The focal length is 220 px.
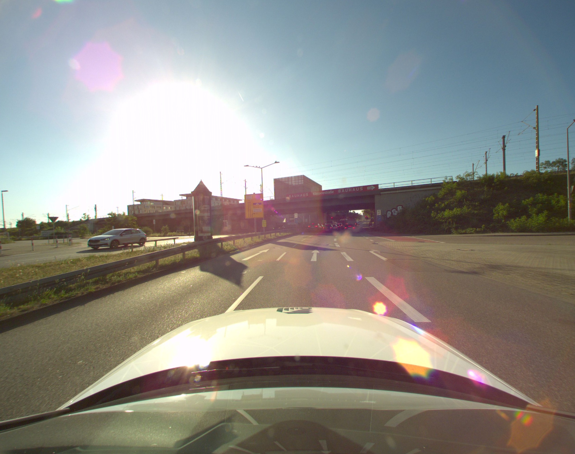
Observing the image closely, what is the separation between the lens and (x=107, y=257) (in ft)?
32.3

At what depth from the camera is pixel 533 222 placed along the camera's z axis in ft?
61.5

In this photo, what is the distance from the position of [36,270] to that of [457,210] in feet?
104

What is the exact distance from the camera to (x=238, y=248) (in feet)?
46.8

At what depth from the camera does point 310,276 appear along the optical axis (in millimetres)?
6635

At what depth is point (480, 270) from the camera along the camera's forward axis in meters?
6.81

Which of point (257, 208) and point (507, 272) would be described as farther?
point (257, 208)

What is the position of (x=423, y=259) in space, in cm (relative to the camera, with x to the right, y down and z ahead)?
(549, 140, 894)

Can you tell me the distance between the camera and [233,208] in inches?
2163

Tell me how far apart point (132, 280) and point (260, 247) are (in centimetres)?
949

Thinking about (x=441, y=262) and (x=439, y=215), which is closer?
(x=441, y=262)

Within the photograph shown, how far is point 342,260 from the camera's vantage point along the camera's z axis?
31.3ft

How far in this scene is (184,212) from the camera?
62460mm

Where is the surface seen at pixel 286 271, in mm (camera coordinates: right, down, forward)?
(-166, 1520, 7292)

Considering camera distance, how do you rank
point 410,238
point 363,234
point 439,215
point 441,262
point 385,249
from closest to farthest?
point 441,262
point 385,249
point 410,238
point 439,215
point 363,234

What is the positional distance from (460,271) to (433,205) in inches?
1002

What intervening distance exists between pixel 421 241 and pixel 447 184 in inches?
775

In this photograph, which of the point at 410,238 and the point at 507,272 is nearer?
the point at 507,272

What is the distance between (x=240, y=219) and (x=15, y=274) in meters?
52.1

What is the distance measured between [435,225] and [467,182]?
1016 cm

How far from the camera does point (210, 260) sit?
965 centimetres

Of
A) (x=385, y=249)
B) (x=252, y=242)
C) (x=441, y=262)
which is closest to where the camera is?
(x=441, y=262)

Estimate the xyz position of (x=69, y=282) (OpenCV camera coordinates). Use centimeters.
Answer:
(-514, 131, 497)
